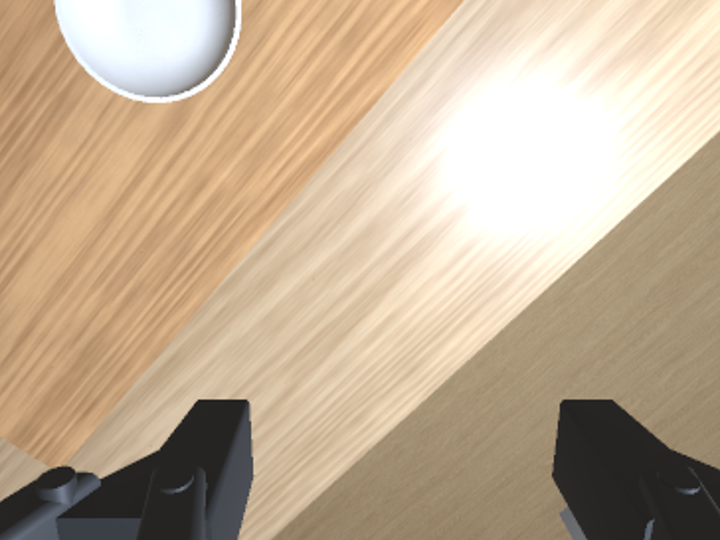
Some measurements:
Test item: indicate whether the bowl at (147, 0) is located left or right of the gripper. left
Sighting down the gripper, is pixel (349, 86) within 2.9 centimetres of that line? no
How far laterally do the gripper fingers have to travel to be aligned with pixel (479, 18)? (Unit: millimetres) Should be 73 millimetres right.
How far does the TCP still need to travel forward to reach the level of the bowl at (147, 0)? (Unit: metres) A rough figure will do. 0.27 metres forward.
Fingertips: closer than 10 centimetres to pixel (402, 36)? no
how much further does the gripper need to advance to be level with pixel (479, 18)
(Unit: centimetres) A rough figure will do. I'd say 28 centimetres.
